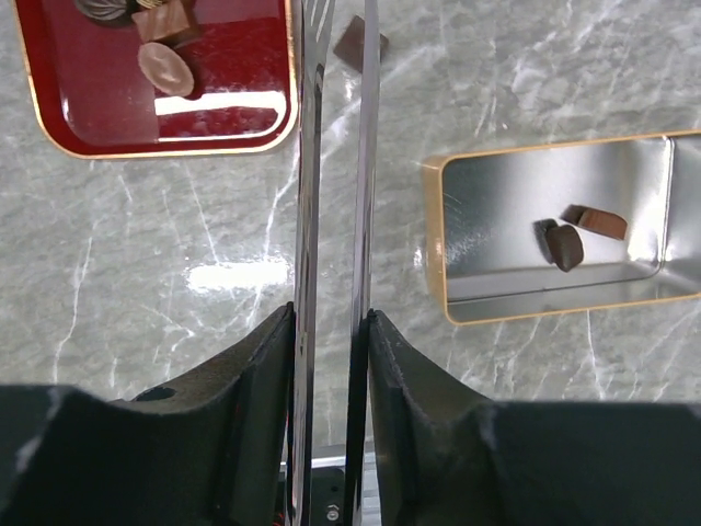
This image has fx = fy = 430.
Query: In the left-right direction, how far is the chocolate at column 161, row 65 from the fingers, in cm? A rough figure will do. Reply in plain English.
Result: With respect to the gripper tips, the lateral displacement of the chocolate at column 161, row 65 is 11cm left.
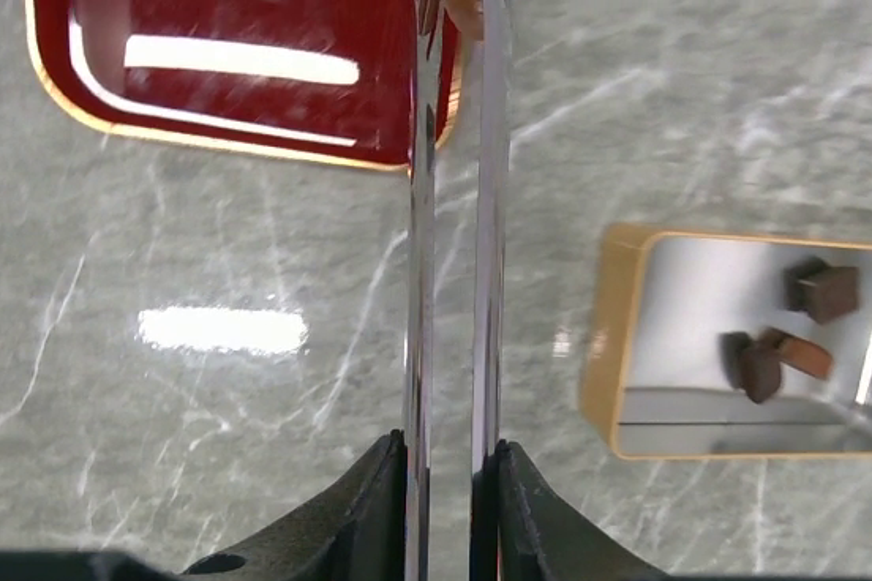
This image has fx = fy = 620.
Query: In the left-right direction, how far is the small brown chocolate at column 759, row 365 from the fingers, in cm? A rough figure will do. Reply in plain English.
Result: With respect to the gripper tips, the lateral displacement of the small brown chocolate at column 759, row 365 is 16cm right.
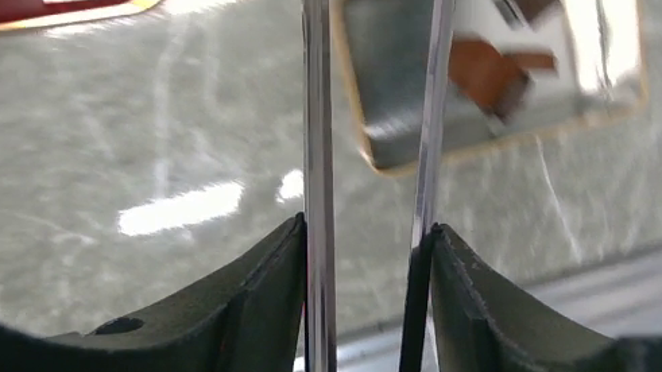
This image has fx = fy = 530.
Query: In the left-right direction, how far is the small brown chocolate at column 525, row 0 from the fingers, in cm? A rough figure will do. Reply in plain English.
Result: With respect to the gripper tips, the lateral displacement of the small brown chocolate at column 525, row 0 is 9cm right.
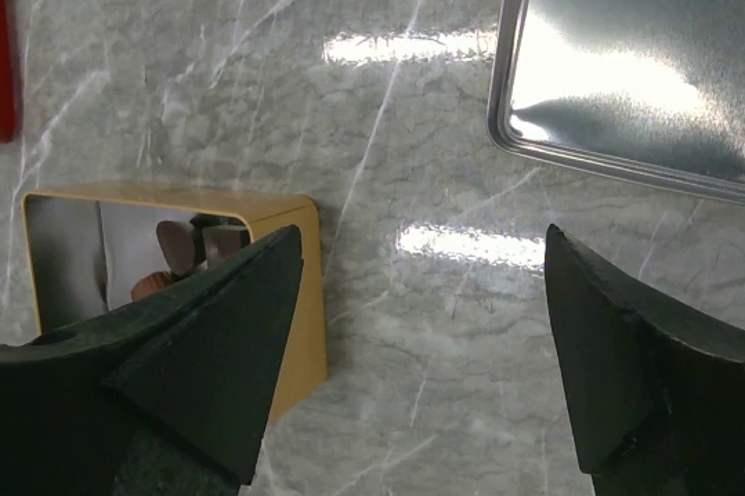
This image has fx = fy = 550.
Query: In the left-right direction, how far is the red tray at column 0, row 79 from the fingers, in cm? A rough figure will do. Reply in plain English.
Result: With respect to the gripper tips, the lateral displacement of the red tray at column 0, row 79 is 32cm left.
